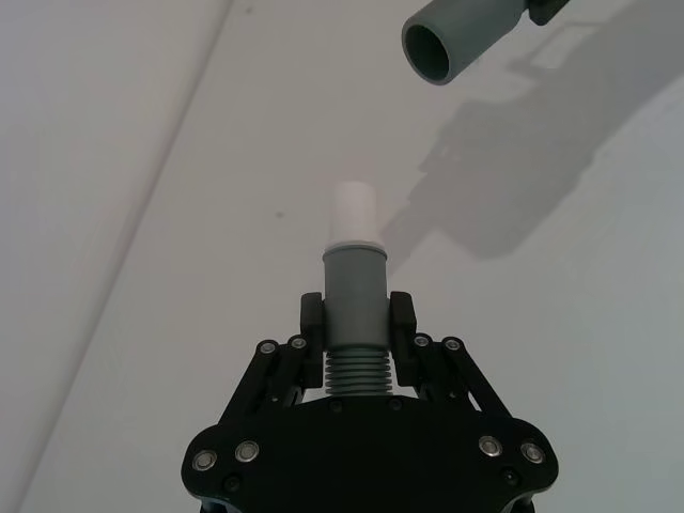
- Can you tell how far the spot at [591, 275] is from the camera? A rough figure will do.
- 0.26 meters.
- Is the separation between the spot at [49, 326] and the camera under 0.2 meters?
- No.
